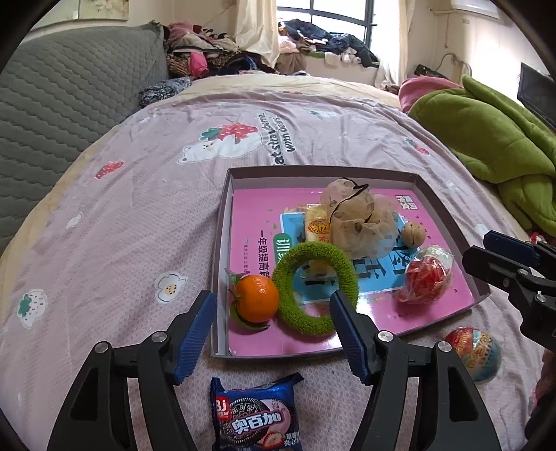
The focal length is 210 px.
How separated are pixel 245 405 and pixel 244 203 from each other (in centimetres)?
21.9

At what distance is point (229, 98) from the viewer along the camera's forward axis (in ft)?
1.893

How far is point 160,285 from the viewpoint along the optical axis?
182 millimetres

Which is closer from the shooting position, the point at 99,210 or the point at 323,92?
the point at 99,210

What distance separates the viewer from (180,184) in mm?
284

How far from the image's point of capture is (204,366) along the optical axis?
0.144 m

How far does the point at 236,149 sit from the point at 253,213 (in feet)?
0.536

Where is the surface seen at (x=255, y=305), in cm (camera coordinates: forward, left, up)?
(15.3, 1.4, -4.9)

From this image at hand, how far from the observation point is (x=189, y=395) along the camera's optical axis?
12.5cm

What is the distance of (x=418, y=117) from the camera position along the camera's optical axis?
1.697ft

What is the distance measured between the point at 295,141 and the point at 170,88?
882mm

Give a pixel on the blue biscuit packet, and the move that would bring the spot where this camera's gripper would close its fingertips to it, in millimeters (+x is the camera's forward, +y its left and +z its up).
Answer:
(257, 413), offset (-22, 11, -83)

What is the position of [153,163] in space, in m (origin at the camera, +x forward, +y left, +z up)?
(0.323, 0.215, 0.132)

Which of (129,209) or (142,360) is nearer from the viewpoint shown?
(142,360)

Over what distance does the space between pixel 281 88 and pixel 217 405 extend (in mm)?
1036

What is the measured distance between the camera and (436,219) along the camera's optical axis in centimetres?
25.0

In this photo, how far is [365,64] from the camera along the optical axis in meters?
1.808

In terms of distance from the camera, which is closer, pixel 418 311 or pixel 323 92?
pixel 418 311
